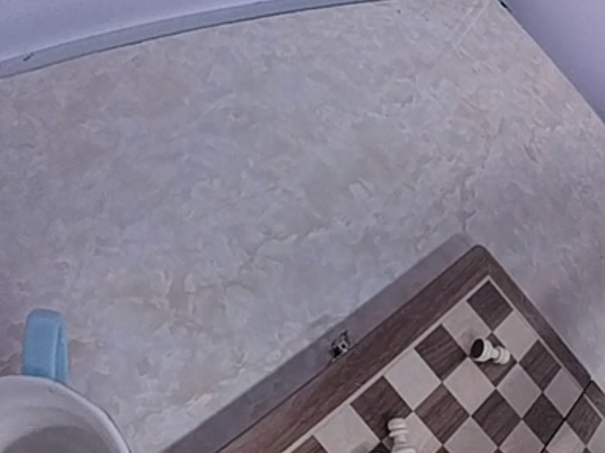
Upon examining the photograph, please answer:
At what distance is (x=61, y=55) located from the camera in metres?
0.42

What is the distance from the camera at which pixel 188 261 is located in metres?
0.36

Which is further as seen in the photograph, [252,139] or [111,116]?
[252,139]

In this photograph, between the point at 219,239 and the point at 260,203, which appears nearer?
the point at 219,239

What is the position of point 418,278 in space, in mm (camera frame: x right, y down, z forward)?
(87, 40, 411)

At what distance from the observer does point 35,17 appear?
0.40 m

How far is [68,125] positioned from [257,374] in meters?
0.22

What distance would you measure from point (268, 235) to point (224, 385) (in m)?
0.11

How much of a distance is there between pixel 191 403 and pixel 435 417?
0.15 metres

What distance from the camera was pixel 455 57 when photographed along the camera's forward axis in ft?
1.89

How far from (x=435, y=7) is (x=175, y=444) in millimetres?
553

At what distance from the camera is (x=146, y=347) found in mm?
324

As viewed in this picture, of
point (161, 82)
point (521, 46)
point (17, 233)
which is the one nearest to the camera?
point (17, 233)

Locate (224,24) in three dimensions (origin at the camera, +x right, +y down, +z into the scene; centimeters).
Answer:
(-7.6, -18.7, 48.9)

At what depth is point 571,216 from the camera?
0.51 meters

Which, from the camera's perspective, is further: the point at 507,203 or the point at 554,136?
the point at 554,136

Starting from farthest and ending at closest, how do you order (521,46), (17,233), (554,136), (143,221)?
1. (521,46)
2. (554,136)
3. (143,221)
4. (17,233)

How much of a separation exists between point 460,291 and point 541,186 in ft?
0.65

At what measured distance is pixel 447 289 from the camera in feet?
1.26

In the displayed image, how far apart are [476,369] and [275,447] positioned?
15.1cm

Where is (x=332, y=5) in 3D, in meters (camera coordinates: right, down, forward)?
(0.027, -0.233, 0.552)

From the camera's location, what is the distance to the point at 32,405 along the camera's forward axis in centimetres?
21.0

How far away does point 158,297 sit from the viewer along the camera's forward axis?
1.124 feet
